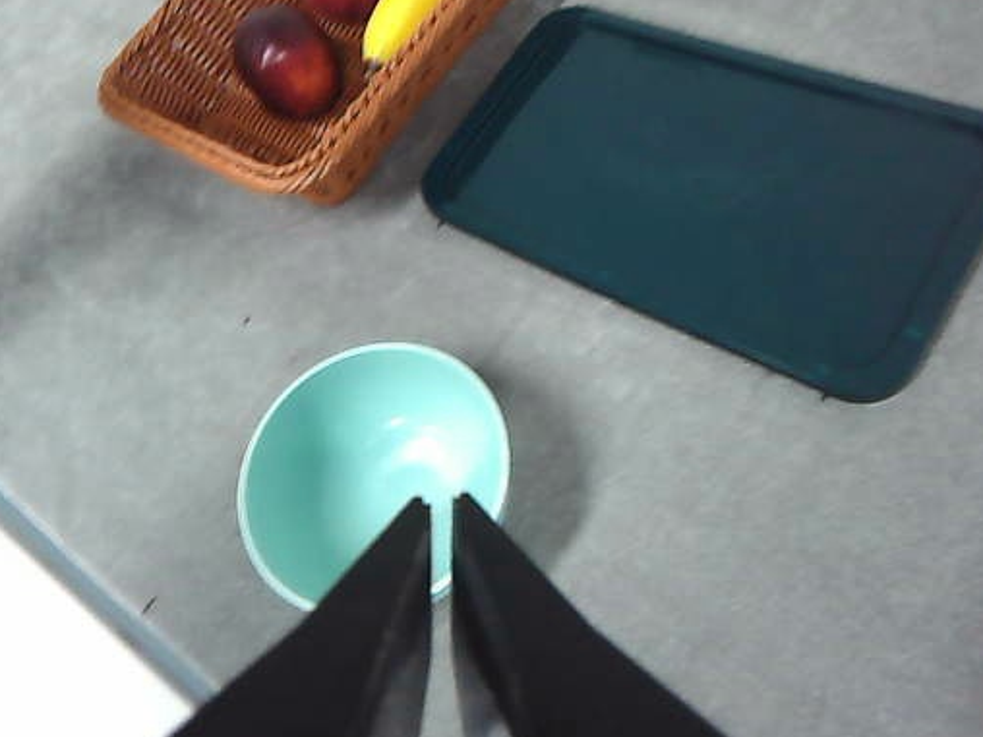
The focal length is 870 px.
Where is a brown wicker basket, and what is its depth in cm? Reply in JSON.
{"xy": [190, 95], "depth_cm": 56.4}
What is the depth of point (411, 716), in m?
0.099
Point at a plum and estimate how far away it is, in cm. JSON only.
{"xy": [287, 60], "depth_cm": 49.9}
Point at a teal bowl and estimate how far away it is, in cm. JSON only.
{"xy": [372, 465], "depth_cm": 42.1}
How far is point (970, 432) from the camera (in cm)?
35.3
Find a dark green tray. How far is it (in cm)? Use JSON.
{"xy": [734, 192], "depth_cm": 43.2}
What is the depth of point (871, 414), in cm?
36.7
